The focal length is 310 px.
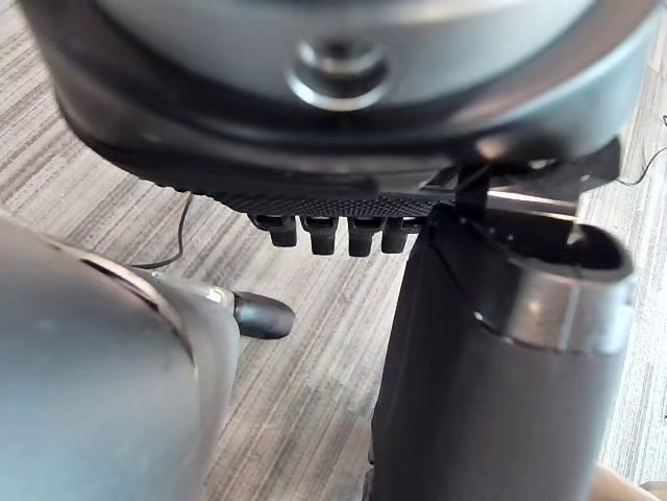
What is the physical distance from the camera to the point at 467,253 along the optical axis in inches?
1.94

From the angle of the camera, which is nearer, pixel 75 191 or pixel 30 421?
pixel 30 421

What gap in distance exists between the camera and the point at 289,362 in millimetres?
529

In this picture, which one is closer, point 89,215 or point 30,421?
point 30,421

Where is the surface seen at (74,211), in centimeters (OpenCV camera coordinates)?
(-41.6, -8.7, 47.3)

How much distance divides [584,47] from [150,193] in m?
0.586

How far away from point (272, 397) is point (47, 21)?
539 millimetres

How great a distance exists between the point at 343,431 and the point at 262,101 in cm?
57.8

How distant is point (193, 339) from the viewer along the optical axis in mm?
176

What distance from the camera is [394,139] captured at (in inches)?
2.02

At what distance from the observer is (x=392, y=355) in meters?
0.071

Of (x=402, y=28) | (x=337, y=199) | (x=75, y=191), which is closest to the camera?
(x=402, y=28)

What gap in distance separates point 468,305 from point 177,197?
566mm

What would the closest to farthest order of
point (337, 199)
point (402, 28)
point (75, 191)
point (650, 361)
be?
point (402, 28), point (337, 199), point (75, 191), point (650, 361)

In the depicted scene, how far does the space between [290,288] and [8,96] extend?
20.87 inches

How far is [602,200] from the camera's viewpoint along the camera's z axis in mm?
796

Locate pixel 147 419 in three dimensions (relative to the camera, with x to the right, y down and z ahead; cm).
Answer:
(-7.3, 5.5, 11.4)

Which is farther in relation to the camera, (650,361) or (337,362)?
(650,361)

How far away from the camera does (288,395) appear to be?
0.522 metres

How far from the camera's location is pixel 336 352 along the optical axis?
55.2 cm

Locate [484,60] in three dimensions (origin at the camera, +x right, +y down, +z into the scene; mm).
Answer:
(19, -29, 43)

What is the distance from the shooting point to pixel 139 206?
0.497 meters

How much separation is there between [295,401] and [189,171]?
1.718 feet
